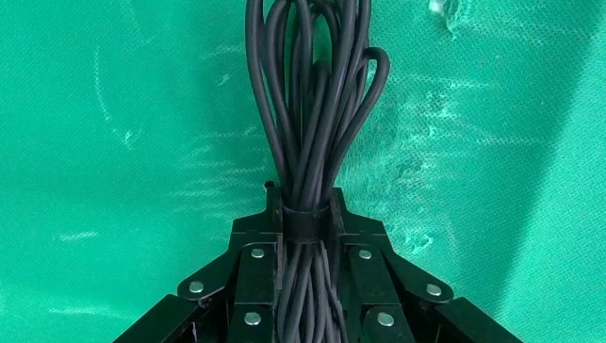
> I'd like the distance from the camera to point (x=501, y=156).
about 16.6cm
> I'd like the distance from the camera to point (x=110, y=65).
about 16.0cm
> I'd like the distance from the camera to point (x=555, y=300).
about 18.5cm
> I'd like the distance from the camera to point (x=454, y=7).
about 15.1cm
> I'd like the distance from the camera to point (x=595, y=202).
about 17.1cm
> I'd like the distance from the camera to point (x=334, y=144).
about 14.9cm
